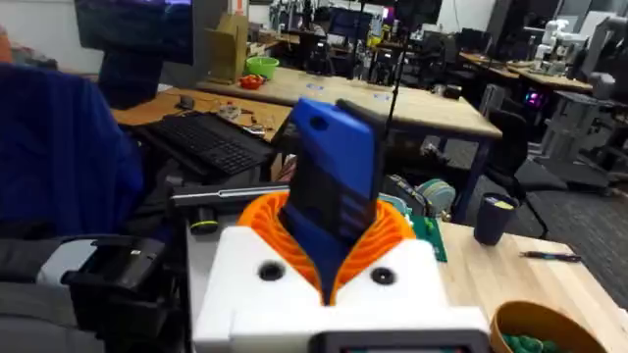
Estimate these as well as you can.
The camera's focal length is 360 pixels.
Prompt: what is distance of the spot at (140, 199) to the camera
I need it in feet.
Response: Approximately 5 feet

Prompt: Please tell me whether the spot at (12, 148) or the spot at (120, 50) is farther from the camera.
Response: The spot at (120, 50)

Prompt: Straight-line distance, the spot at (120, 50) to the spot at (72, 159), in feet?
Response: Approximately 2 feet

